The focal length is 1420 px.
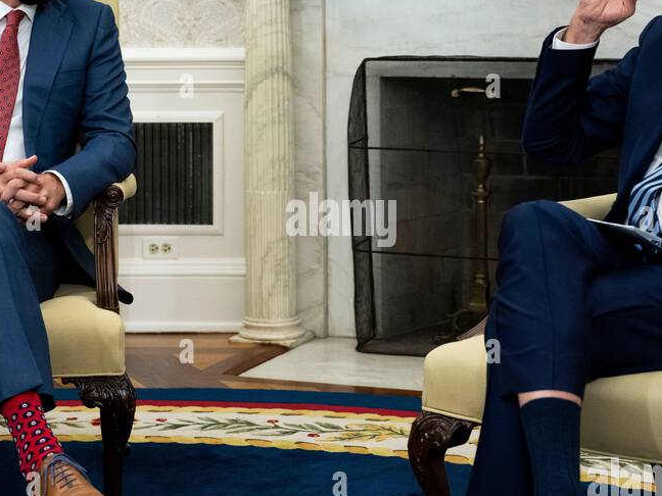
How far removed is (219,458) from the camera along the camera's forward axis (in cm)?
339

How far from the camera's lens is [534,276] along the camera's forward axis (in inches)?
87.2

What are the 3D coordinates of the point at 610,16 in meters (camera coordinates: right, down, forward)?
(0.51, -0.42, 2.58)

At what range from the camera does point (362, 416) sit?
3791 mm

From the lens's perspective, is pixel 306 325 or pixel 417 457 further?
pixel 306 325

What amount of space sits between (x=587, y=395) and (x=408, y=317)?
248 centimetres

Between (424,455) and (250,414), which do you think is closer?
(424,455)

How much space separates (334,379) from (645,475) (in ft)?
4.06

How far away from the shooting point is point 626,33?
14.5ft

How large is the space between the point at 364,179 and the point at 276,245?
391mm

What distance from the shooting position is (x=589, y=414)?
2244 mm

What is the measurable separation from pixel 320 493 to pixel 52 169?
92 cm

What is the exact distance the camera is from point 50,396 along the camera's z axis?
2.56 metres

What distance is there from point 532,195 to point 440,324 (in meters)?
0.54

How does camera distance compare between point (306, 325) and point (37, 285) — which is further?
point (306, 325)

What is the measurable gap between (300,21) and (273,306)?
0.96 meters

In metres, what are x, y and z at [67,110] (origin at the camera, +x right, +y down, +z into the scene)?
(-0.57, -0.30, 3.06)

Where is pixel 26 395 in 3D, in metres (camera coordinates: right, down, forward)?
(-0.54, 0.26, 2.53)

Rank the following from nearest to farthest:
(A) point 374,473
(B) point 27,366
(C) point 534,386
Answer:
1. (C) point 534,386
2. (B) point 27,366
3. (A) point 374,473

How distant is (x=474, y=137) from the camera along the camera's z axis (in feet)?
15.2

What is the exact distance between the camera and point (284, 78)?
184 inches

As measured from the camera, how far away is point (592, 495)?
3102 millimetres

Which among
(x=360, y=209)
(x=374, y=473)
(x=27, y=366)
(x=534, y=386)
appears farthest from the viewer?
(x=360, y=209)
